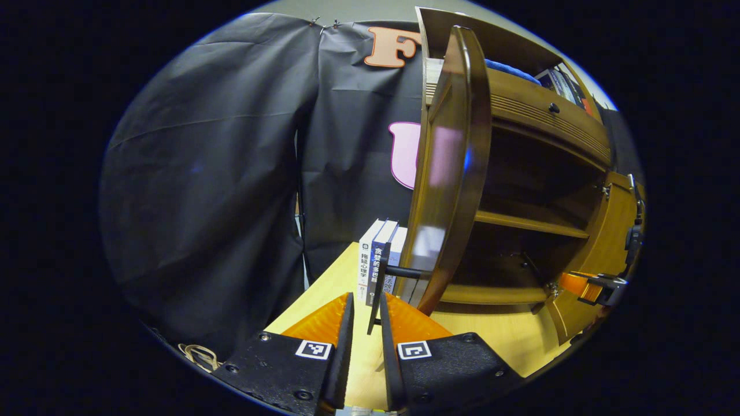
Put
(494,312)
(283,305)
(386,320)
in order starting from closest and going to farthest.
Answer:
(386,320) → (494,312) → (283,305)

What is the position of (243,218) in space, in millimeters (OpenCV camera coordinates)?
(-352, 26, 431)

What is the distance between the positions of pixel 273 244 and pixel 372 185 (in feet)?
1.453

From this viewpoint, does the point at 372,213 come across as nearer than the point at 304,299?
No

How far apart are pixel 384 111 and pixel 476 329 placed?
0.927 meters

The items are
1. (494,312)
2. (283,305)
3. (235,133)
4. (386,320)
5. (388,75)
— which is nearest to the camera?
(386,320)

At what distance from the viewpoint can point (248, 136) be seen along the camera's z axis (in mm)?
380

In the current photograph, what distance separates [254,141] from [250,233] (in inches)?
11.88

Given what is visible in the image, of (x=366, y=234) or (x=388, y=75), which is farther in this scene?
(x=388, y=75)

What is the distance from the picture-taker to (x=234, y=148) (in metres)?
0.355

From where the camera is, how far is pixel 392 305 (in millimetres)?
117

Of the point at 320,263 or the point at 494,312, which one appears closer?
the point at 494,312

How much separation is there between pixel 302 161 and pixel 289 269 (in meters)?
0.491

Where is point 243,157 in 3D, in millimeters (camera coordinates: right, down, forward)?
(-328, -158, 386)

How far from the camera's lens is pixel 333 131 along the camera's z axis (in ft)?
1.944

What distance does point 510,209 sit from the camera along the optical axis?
1.304 ft

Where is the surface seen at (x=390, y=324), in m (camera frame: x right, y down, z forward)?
(0.013, 0.077, 0.090)

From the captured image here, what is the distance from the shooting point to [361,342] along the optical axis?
389 mm

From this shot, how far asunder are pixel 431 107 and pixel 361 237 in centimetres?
65.8

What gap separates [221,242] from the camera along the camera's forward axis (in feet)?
1.218

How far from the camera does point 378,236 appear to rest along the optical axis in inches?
17.44

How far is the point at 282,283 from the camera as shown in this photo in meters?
0.650

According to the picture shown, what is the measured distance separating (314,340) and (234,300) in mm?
575
